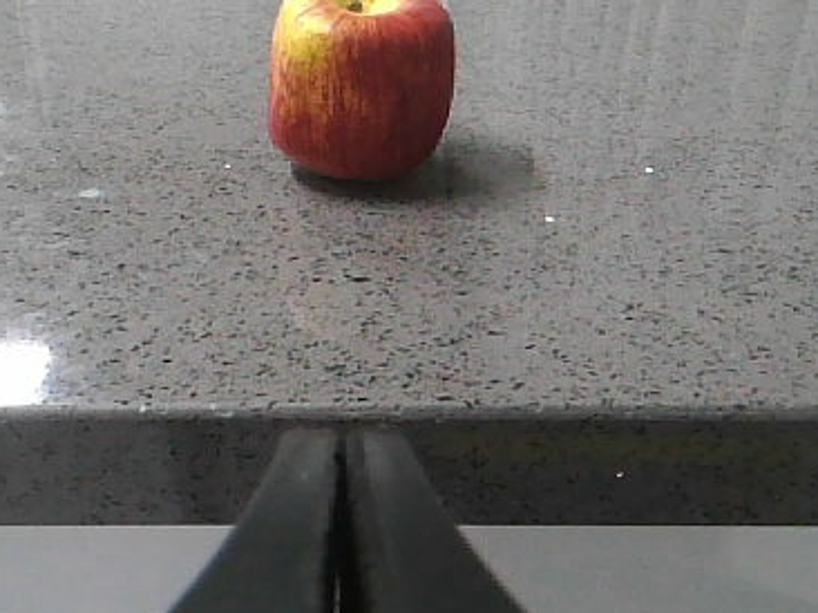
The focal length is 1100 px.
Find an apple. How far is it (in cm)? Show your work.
Position in the image: (363, 54)
Edges: (272, 77), (453, 87)
Span in the image = √((453 − 272)² + (87 − 77)²) = 181 px
True span ≈ 6.3 cm
Depth = focal length × true span / span in the image = 1100 × 6.3 / 181 = 38.3 cm
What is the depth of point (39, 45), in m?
0.554
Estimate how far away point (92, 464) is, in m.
0.295
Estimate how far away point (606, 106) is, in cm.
47.1
